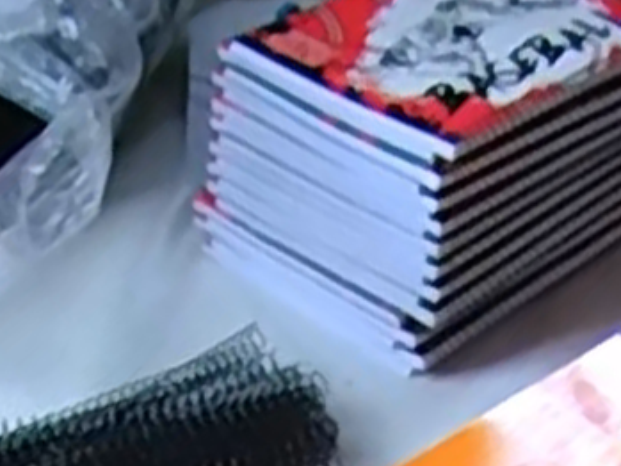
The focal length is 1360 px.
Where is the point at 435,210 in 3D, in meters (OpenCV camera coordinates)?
(0.055, -0.010, 0.600)

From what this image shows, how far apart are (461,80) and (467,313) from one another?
110mm

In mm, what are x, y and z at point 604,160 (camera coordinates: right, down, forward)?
(149, -37, 688)

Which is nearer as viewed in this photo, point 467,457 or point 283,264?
point 467,457

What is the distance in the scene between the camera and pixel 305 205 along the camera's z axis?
2.191 feet

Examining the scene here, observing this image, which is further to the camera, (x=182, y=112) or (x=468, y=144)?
(x=182, y=112)

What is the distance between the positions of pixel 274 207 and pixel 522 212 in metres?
0.124

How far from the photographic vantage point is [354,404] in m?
0.612

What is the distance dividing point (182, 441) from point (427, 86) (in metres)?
0.203

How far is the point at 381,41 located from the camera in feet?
2.226

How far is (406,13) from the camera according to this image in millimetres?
701

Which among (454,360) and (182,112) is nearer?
(454,360)

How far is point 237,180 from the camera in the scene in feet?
2.289

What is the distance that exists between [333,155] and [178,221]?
0.137 m

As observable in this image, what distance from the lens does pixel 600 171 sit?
690mm

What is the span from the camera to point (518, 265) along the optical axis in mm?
664

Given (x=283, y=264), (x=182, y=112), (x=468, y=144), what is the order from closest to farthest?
(x=468, y=144), (x=283, y=264), (x=182, y=112)

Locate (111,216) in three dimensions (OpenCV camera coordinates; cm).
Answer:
(-11.0, -0.9, 75.5)

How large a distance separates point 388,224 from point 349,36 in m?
0.112

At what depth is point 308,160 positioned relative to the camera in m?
0.663

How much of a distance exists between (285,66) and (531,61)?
0.119m

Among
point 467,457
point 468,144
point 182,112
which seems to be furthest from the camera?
point 182,112

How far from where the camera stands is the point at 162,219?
752 millimetres
